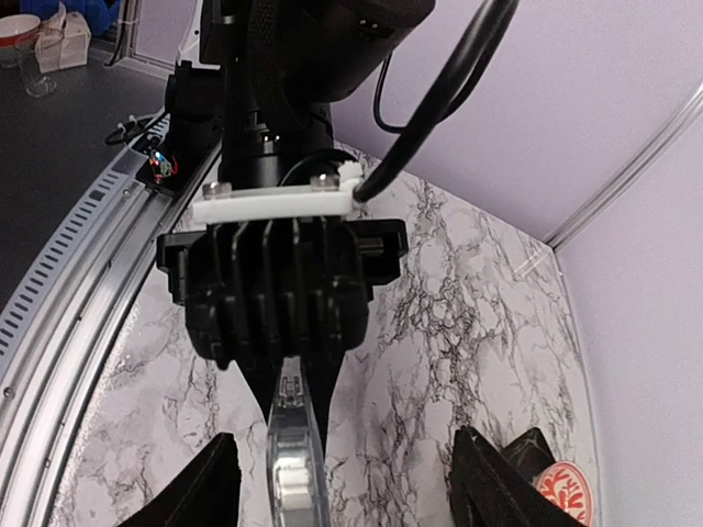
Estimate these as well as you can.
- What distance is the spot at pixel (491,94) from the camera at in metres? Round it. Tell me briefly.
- The depth is 0.60 metres.
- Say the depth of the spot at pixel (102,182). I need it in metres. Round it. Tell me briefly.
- Estimated at 0.41 metres.
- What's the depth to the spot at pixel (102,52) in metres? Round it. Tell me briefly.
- That's 0.56 metres.
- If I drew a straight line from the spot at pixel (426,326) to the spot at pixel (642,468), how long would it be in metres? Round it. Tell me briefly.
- Best guess: 0.44 metres.
